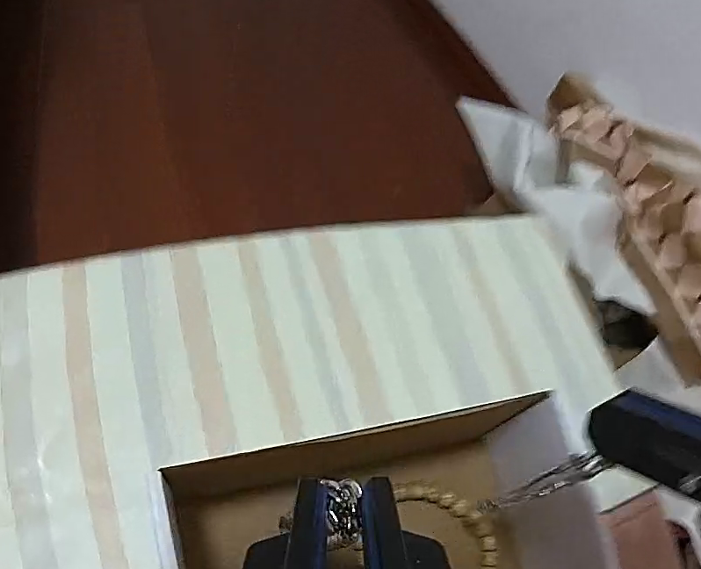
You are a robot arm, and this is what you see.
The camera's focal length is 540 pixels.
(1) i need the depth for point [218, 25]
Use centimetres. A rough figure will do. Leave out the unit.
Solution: 116
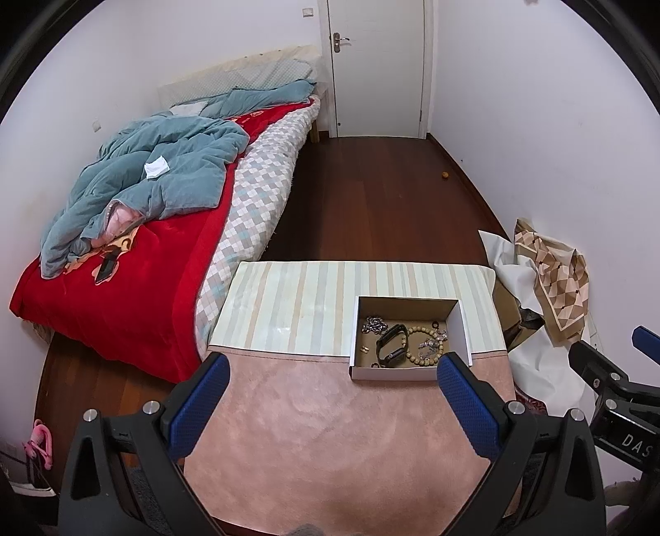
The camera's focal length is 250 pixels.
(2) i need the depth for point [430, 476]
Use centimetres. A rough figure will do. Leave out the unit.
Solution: 27
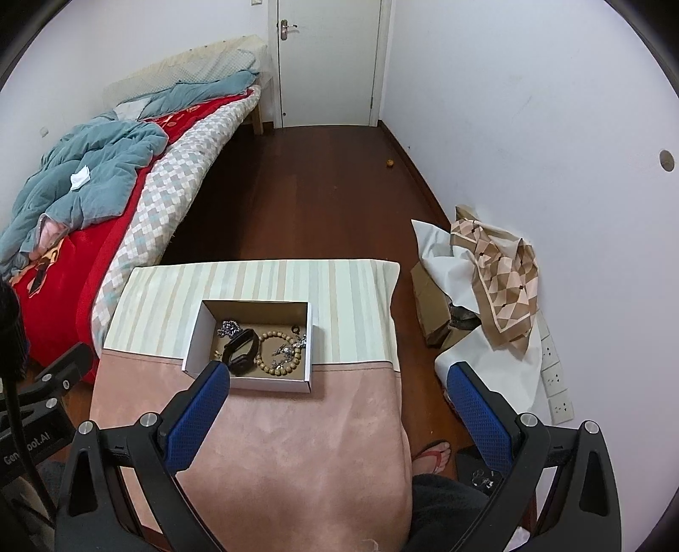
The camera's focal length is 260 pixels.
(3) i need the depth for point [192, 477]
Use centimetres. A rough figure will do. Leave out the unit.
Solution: 27
